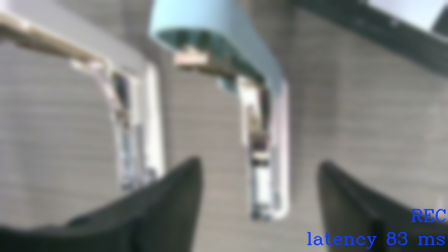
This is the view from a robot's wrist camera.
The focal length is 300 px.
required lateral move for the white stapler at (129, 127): left
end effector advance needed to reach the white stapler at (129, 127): 58 millimeters
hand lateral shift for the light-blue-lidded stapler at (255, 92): left by 2 millimeters
